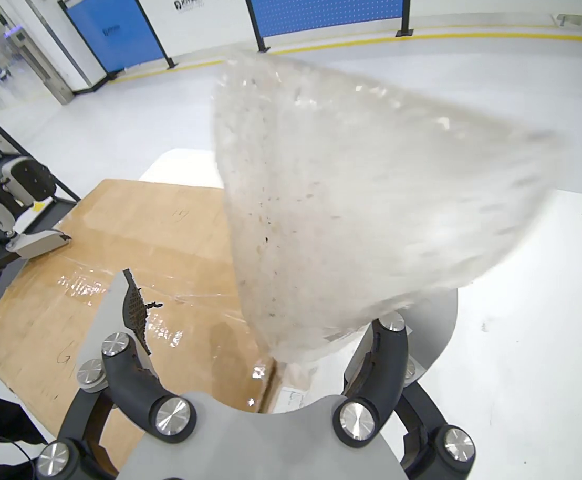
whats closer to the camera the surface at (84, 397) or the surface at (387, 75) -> The surface at (84, 397) is in front.
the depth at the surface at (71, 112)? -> About 298 cm.
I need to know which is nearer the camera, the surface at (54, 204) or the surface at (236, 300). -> Closer: the surface at (236, 300)
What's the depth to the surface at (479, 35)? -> The surface at (479, 35) sits about 188 cm away.
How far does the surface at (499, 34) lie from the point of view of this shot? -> 185 cm from the camera.
